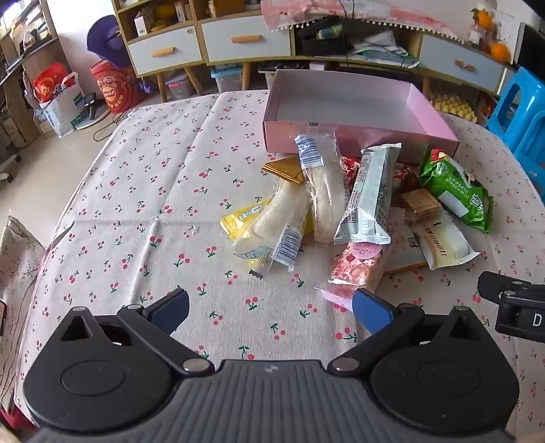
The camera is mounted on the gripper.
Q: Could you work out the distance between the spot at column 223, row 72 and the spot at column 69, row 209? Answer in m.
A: about 0.819m
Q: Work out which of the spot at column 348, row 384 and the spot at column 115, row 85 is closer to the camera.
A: the spot at column 348, row 384
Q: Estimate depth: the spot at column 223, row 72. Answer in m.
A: about 0.821m
